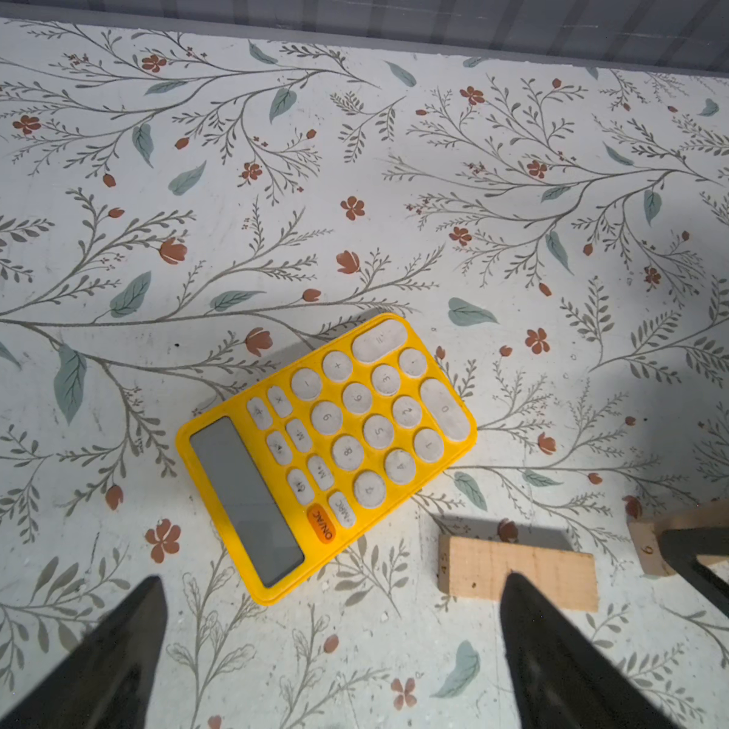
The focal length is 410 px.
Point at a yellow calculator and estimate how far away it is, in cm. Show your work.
Position in the image: (330, 441)
Edge pixels: (214, 521), (451, 386)
Span in the image = sqrt((451 - 214)^2 + (521 - 386)^2) = 273 px
Actual span: about 13.8 cm
Distance = focal length * actual span / span in the image = 410 * 13.8 / 273 = 20.7 cm
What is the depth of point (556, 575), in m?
0.200
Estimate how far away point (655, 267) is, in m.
0.289
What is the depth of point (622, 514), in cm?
22.9
